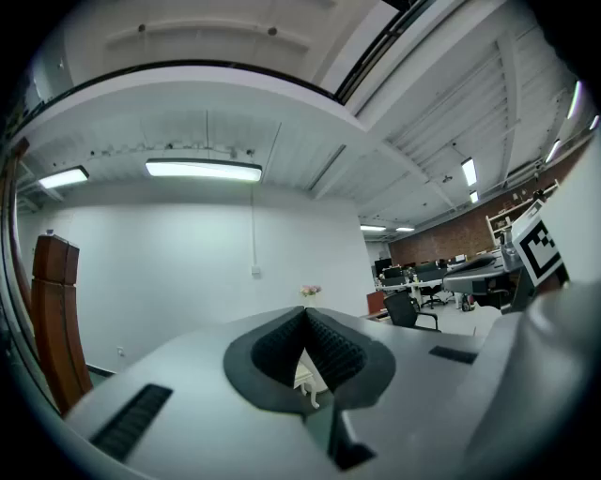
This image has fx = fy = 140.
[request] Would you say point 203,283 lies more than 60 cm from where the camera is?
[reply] yes
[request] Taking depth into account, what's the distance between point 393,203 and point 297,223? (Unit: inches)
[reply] ~113.7 in
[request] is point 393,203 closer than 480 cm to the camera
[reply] yes
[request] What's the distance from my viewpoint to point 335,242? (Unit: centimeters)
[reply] ~227.4 cm
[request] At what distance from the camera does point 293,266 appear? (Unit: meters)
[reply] ~1.825 m
